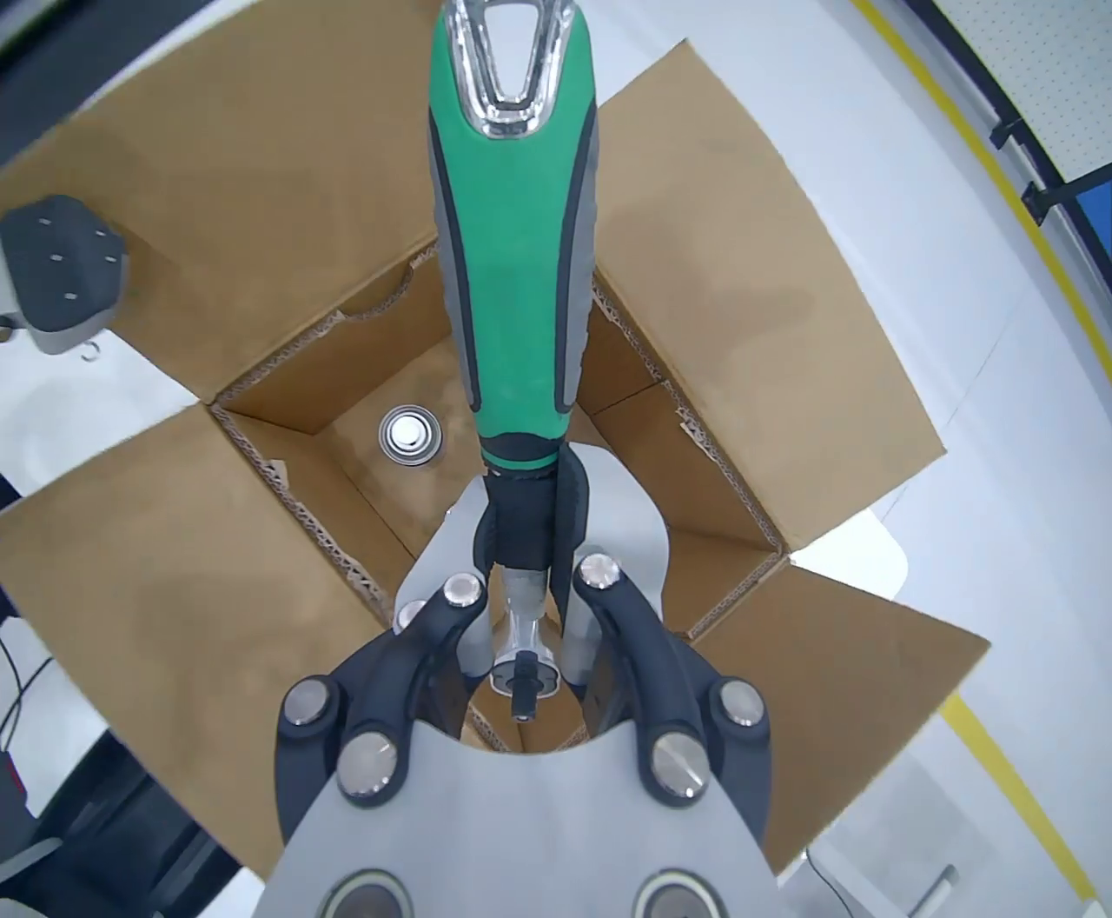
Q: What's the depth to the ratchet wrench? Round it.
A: 7 centimeters
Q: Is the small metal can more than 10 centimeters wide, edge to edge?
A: nope
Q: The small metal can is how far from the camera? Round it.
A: 29 centimeters
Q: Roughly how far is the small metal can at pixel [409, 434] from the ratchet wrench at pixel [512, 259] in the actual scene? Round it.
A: 24 centimeters
